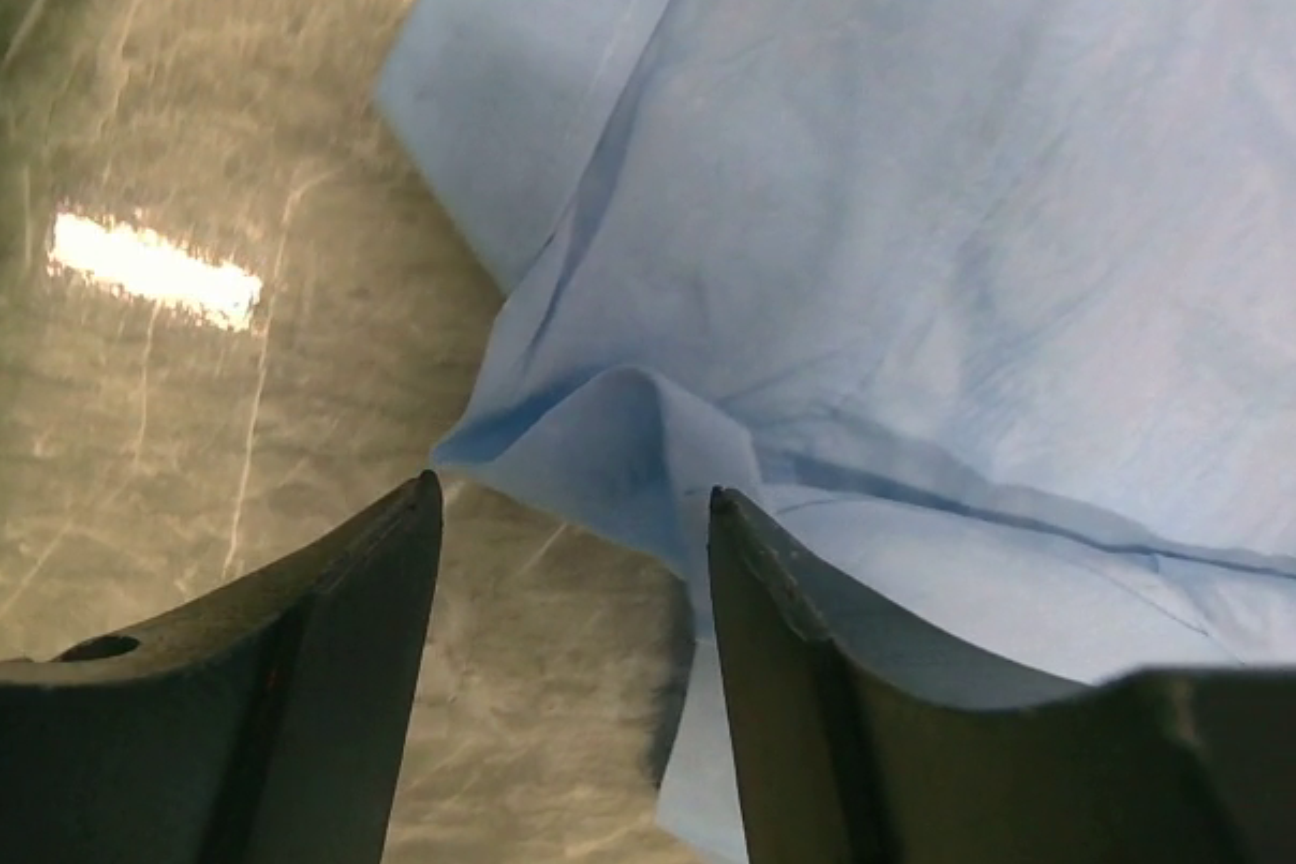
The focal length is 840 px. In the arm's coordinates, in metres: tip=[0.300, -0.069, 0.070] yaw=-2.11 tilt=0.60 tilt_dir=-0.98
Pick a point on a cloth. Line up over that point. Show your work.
Cloth: pixel (874, 198)
Where the gripper would land: (534, 431)
Error right in the image ≈ 0.084 m
Error up in the image ≈ 0.047 m
Image right, in the arm's axes = (cos(yaw), sin(yaw)) = (cos(-2.11), sin(-2.11)) = (-0.513, -0.858)
Image up, in the arm's axes = (-sin(yaw), cos(yaw)) = (0.858, -0.513)
Move = error right × image right + error up × image up = 0.084 × (-0.513, -0.858) + 0.047 × (0.858, -0.513) = (-0.003, -0.096) m
Goal = tip + move = (0.300, -0.069) + (-0.003, -0.096) = (0.297, -0.165) m
Length of the move = √((-0.003)² + (-0.096)²) = 0.096 m
Lined up already (within 0.02 m)? 0.096 ≥ 0.02, so no
